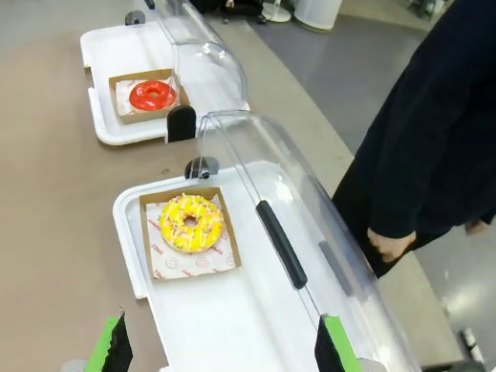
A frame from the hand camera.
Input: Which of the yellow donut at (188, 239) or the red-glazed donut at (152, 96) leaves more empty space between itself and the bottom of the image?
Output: the red-glazed donut
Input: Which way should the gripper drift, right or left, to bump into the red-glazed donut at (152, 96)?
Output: left
